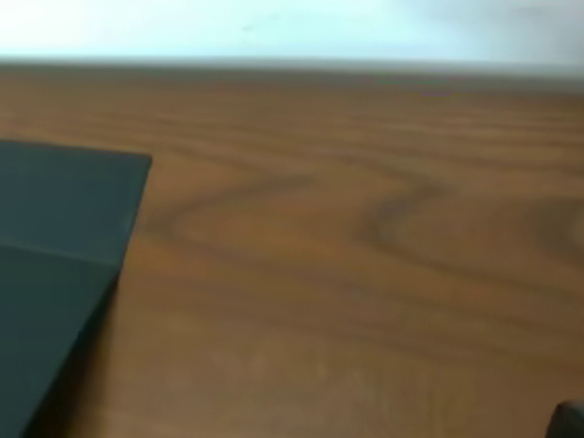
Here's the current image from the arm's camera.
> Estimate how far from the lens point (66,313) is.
398 mm
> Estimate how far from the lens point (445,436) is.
352 mm
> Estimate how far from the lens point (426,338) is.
370 mm
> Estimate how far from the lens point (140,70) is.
471 mm
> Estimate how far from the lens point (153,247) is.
422 mm
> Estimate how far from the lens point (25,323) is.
395 mm
